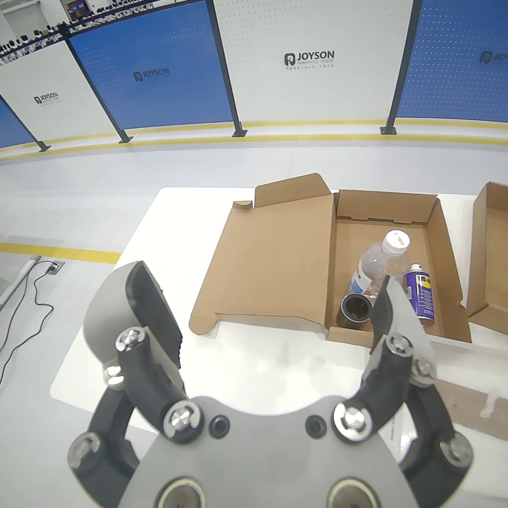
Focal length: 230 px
Input: Give me the direct distance from the cardboard box near x=288, y=253 to the blue spray can near x=418, y=290. I need it in millimetres.
Output: 244 mm
Input: How wide is the white cap near x=395, y=244 where the fingers would close on it (millimetres)?
Output: 29 mm
Input: Which has the lower depth value, the short black cylinder near x=354, y=312 or the cardboard box near x=288, y=253?
Output: The short black cylinder
Input: Which object lies further away from the lens, the white cap near x=395, y=244 or the blue spray can near x=418, y=290?
Output: The blue spray can
